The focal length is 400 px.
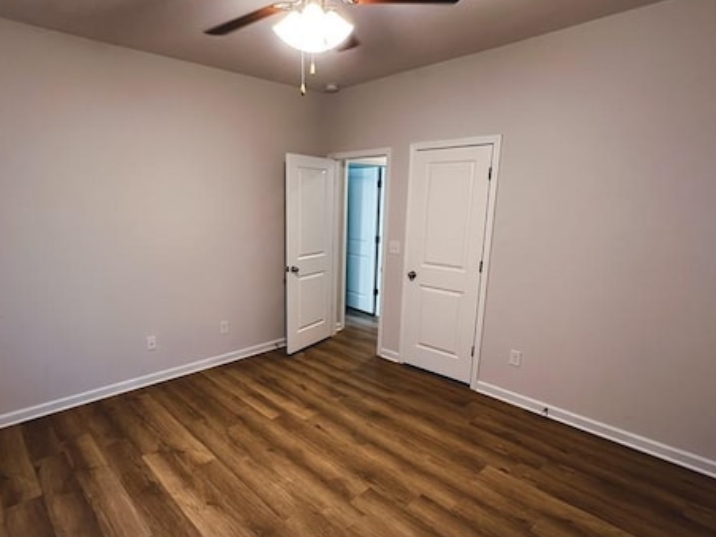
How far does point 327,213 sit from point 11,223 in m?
2.65

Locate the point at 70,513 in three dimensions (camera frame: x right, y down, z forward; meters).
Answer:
(-1.42, 1.21, 1.75)

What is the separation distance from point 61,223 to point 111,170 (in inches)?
20.1

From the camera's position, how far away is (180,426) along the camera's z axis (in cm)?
255

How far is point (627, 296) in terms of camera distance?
2.60m

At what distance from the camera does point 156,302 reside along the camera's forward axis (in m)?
3.11

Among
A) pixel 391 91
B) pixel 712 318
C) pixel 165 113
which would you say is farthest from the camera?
pixel 391 91

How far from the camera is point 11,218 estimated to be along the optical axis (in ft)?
7.66

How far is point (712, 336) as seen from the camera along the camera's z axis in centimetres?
238

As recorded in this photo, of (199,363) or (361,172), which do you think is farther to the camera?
(361,172)

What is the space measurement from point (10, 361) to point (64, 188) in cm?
122

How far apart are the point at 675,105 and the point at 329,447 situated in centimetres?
277

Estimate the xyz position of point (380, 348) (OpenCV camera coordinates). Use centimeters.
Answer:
(20, 82, 399)

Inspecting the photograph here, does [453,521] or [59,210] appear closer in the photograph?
[453,521]

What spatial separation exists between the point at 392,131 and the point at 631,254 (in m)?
2.06

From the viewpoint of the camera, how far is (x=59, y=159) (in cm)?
250

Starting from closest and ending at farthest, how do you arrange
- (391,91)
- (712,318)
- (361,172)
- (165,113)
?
(712,318) → (165,113) → (391,91) → (361,172)

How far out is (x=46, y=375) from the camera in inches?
101

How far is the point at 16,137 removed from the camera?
232 centimetres

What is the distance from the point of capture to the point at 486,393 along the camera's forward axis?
129 inches

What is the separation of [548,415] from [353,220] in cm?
339

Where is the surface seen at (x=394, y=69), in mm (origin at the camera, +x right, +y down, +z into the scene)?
(274, -1633, 3411)
